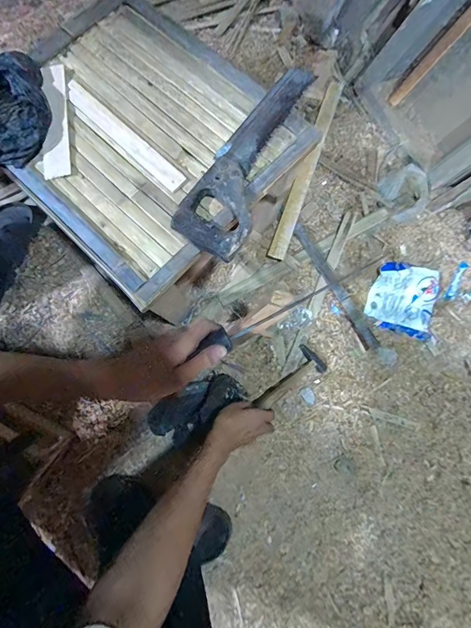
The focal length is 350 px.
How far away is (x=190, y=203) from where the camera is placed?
1.471 feet

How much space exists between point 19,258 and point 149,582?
680 millimetres

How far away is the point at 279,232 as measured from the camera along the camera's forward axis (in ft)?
2.614

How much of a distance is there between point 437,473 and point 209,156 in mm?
734

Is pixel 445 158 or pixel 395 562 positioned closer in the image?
pixel 395 562

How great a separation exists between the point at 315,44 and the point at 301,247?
62.4 cm

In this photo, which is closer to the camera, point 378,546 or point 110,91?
point 110,91

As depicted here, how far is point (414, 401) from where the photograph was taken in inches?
30.54

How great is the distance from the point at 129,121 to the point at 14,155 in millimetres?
163

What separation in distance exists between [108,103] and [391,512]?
883 millimetres

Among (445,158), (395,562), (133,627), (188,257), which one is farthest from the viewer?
(445,158)

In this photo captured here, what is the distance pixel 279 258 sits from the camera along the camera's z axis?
2.593 feet

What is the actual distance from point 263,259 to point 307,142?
346 millimetres

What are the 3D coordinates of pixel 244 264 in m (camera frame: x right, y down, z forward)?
(0.020, -0.118, 0.807)

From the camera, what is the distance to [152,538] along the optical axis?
1.353 feet

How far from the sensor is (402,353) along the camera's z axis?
2.595ft

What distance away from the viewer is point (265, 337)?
2.587 ft

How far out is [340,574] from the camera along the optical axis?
0.727m

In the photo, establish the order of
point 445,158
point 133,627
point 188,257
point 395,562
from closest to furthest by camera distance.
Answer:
1. point 133,627
2. point 188,257
3. point 395,562
4. point 445,158

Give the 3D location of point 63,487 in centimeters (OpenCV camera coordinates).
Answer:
(-33.1, 32.8, 68.6)

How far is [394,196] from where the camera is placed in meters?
0.850

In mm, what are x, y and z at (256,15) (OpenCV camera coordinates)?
(61, -884, 980)
